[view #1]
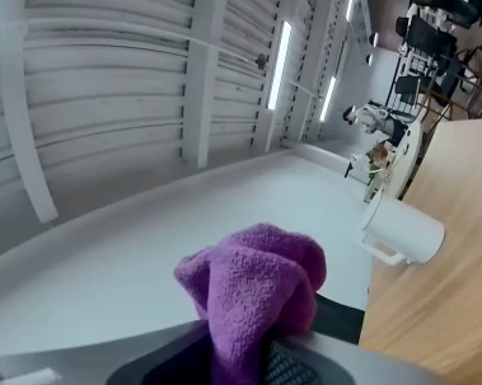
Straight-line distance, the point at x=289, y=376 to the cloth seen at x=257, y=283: 0.04 meters.
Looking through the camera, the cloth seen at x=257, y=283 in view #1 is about 0.08 meters away.
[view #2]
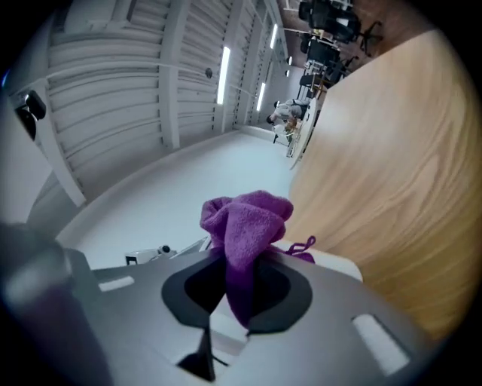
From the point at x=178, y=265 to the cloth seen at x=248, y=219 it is 0.06 meters.
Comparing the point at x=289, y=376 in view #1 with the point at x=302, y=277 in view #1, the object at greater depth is the point at x=302, y=277 in view #1.
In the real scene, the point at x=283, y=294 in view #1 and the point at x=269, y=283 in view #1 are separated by 0.01 meters, point to point.
